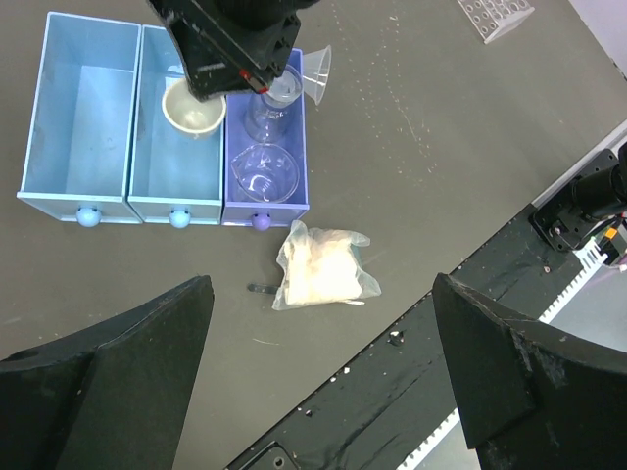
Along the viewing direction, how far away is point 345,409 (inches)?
Around 15.4in.
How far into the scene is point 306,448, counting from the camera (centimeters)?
Around 37.4cm.
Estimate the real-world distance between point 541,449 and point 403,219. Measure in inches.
Around 15.4in.
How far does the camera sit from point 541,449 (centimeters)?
Around 7.5cm.
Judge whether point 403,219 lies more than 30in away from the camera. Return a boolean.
False
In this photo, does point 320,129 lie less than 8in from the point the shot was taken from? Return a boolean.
False
